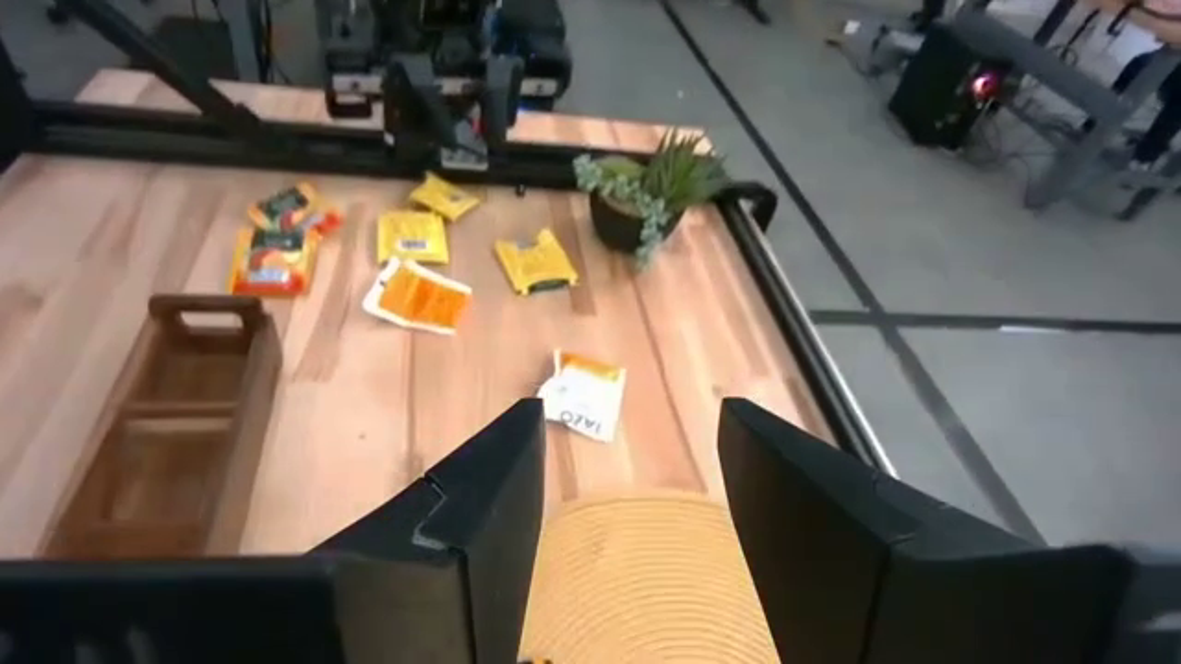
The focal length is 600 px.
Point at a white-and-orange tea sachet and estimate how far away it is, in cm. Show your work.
Location: (416, 297)
Opposite edges: (376, 281), (459, 317)
Apparent size = √((459 - 376)² + (317 - 281)²) = 90 px
Real size ≈ 7.8 cm
Distance = focal length × real size / apparent size = 600 × 7.8 / 90 = 52.0 cm
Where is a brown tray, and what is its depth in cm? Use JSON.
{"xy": [157, 504], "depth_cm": 36.6}
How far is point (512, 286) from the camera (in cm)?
56.5
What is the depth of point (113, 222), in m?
0.530
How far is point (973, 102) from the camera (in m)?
2.963
